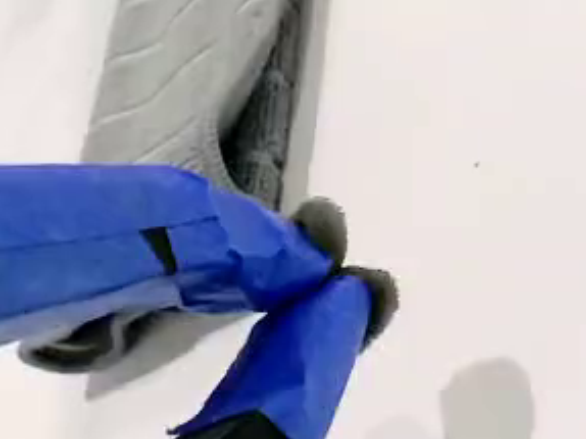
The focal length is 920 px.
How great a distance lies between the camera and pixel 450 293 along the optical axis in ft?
0.541

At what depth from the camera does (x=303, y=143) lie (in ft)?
0.736

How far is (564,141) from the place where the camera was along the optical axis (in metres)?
0.155

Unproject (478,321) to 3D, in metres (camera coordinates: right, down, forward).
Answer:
(0.032, 0.018, 0.157)

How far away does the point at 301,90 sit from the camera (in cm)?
23.5

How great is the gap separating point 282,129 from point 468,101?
2.54 inches

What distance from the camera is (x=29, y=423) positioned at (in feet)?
0.947

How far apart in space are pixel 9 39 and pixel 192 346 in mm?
323

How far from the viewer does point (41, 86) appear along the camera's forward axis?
0.425m

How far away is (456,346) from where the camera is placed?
0.524ft

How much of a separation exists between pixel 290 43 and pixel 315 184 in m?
0.049

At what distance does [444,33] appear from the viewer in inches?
7.61

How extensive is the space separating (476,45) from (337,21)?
57mm

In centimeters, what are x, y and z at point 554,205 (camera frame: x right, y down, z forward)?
(4.4, -0.2, 15.2)

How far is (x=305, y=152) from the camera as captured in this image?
22.2 cm

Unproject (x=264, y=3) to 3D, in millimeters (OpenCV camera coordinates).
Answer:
(-7, -56, 241)
